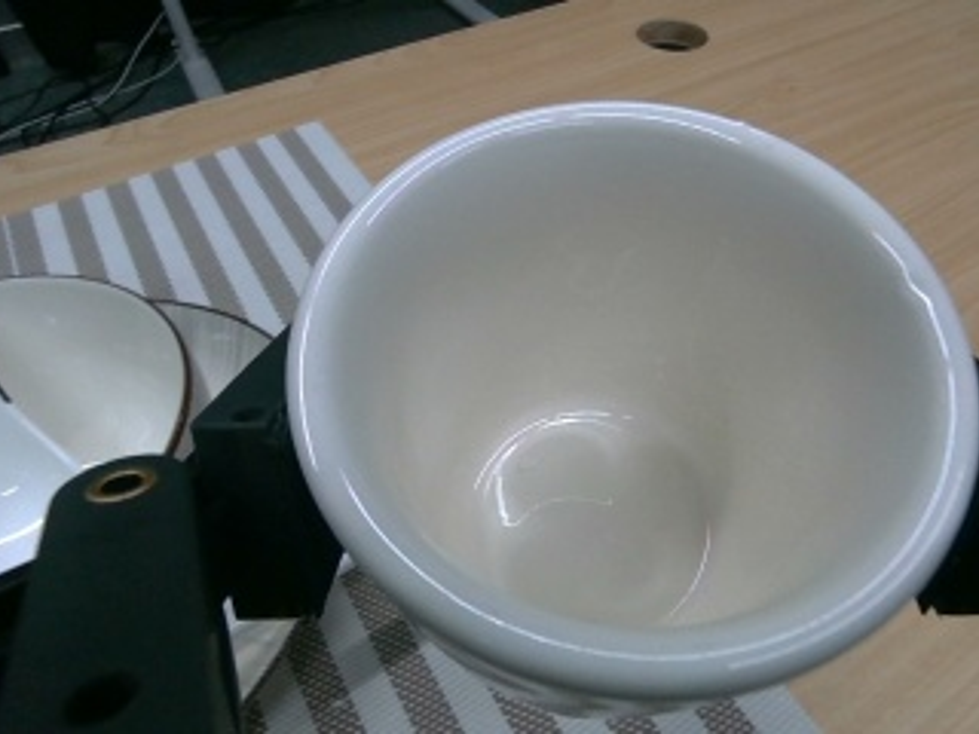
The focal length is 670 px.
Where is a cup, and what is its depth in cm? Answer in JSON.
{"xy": [628, 414], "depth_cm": 12.5}
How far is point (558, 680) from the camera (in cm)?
5.8
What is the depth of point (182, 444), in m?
0.151
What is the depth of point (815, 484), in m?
0.091
